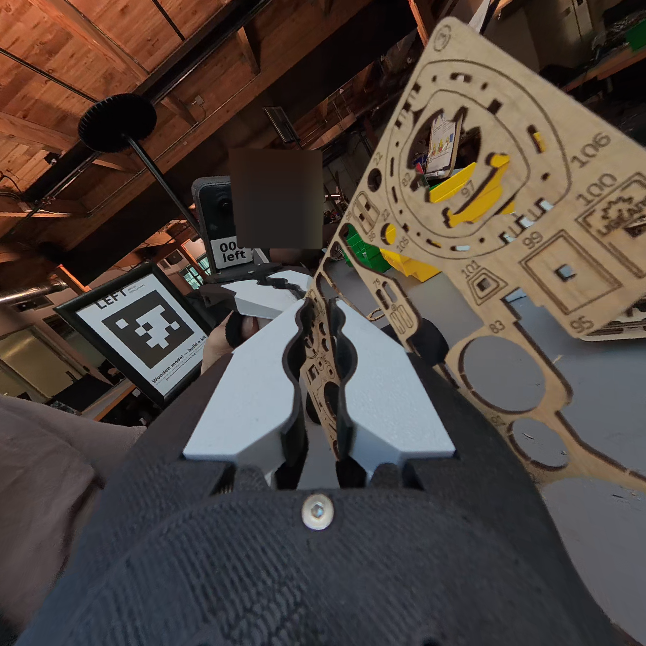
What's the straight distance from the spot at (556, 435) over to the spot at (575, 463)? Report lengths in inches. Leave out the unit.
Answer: 5.4
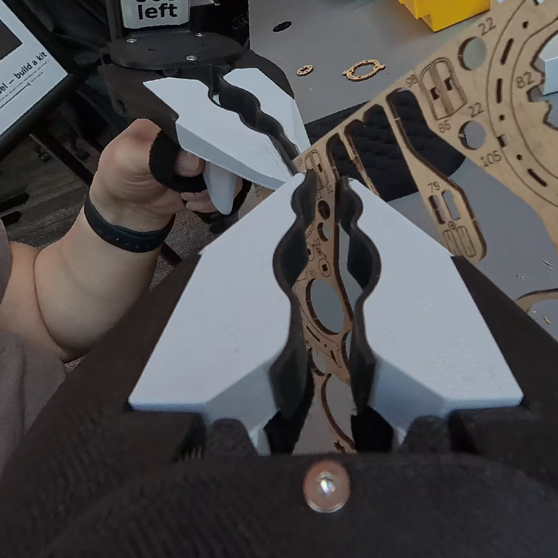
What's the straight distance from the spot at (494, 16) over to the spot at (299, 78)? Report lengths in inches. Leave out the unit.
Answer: 17.7
